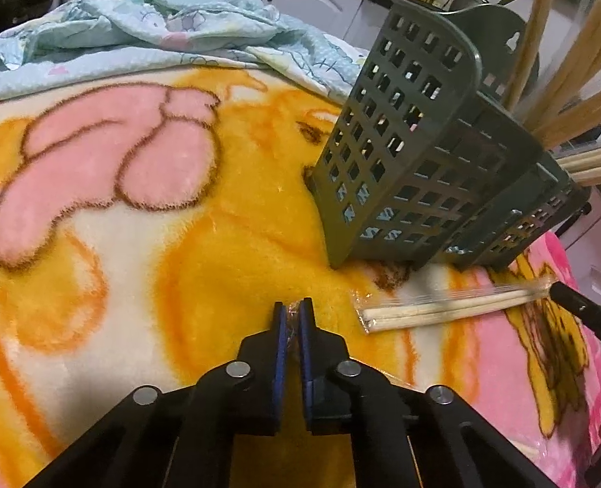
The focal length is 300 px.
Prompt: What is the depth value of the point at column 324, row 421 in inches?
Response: 2.5

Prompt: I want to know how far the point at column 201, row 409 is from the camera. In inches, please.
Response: 2.3

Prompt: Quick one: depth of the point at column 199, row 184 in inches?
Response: 5.8

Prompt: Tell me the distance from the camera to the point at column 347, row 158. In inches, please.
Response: 5.9

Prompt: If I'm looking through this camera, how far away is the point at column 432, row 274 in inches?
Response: 6.9

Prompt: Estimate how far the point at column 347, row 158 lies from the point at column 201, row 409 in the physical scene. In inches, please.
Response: 5.2

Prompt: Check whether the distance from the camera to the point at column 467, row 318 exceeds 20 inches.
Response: No.

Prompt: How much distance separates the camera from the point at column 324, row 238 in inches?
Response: 6.2

